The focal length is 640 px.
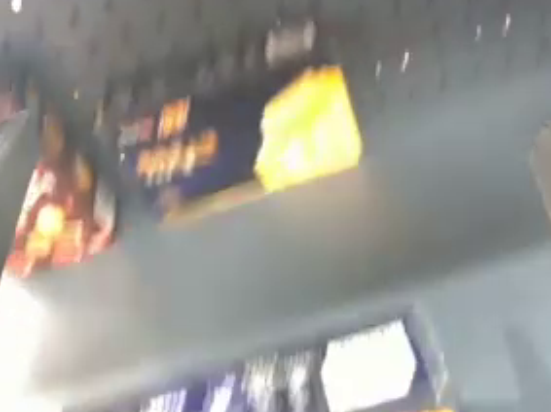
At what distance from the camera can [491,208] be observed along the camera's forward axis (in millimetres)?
394

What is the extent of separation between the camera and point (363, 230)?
402 mm

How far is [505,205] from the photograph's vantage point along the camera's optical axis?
393 millimetres

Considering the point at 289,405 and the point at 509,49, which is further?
the point at 509,49

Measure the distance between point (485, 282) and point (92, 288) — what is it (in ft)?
0.795

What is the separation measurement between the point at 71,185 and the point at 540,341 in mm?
296

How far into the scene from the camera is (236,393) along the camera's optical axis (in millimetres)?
349

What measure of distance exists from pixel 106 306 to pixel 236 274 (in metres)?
0.087

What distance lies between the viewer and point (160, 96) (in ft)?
1.402

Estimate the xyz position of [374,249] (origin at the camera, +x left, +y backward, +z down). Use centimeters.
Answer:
(-6.0, -39.1, 2.6)

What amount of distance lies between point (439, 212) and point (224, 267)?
0.449ft

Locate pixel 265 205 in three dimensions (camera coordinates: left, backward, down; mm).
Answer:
(7, -434, -1)

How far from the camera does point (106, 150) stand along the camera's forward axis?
1.453 feet

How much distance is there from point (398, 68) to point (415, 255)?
15.3 centimetres

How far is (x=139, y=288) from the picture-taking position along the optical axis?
410mm

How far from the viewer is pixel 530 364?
1.071 feet

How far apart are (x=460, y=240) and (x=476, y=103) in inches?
4.91

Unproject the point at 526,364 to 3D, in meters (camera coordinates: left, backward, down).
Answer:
(-0.124, -0.327, 0.078)

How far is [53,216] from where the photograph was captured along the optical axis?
0.419m
